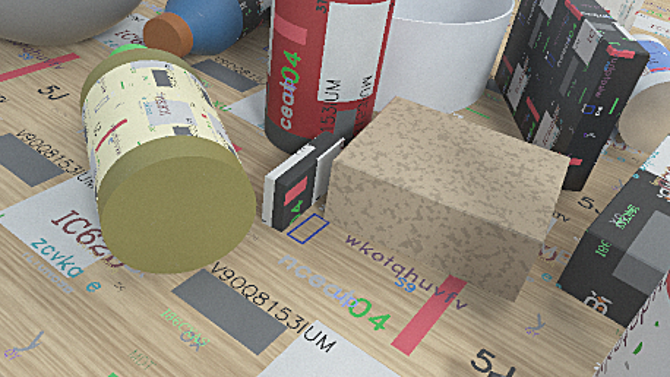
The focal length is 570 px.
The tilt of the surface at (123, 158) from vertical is 52 degrees.
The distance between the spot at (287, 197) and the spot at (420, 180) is 6.4 cm.
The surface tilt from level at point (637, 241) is 0 degrees.
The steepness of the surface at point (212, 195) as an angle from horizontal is 90 degrees.
